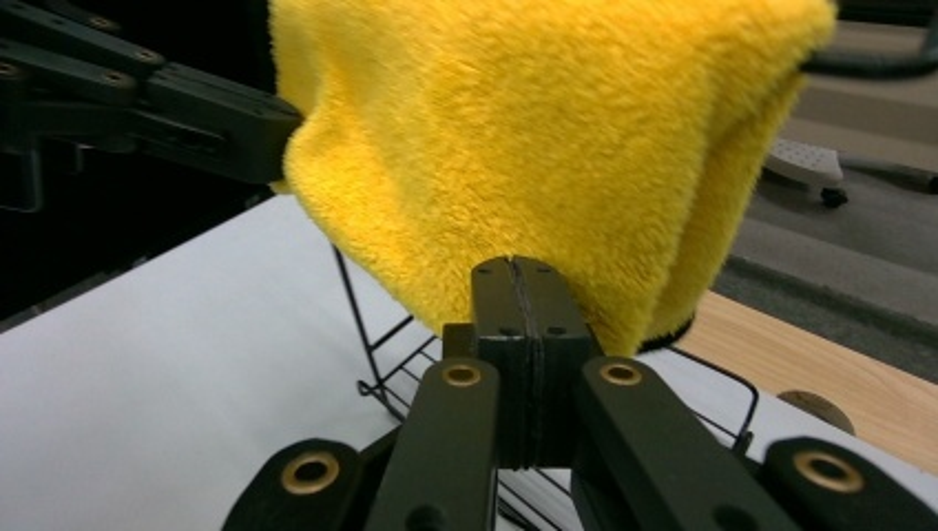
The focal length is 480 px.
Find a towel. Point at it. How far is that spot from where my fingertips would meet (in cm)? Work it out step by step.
Where the fingertips would meet: at (506, 293), depth: about 11.2 cm
Towel: at (545, 129), depth: about 11.1 cm
Ahead = object depth - fingertip depth = 11.1 - 11.2 = -0.1 cm
Right of the fingertips: about 0.9 cm
Down from the fingertips: about -3.8 cm
Total distance = sqrt(ahead^2 + right^2 + down^2) = sqrt((-0.1)^2 + 0.9^2 + (-3.8)^2) = 3.9 cm
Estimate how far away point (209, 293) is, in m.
0.453
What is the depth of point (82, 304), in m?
0.452
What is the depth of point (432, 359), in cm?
37.1
